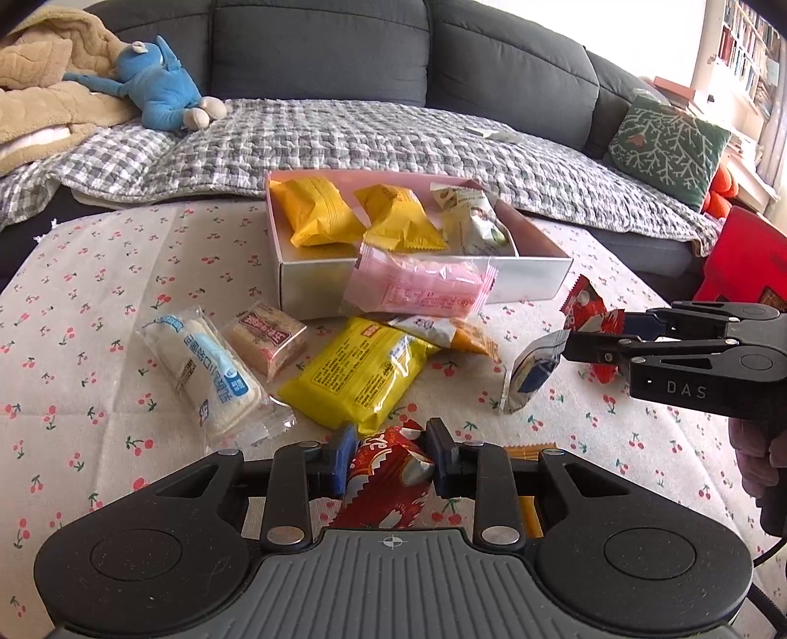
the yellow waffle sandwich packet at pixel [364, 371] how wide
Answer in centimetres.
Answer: I'd put it at 5.1 centimetres.
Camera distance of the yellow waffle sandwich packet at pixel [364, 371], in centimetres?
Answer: I'd estimate 19.7 centimetres.
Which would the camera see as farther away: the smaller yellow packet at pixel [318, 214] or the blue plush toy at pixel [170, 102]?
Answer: Farther: the blue plush toy
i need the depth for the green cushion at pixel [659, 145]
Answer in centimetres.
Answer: Looks like 80.4 centimetres.
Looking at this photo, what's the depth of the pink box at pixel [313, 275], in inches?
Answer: Roughly 8.9 inches from the viewpoint.
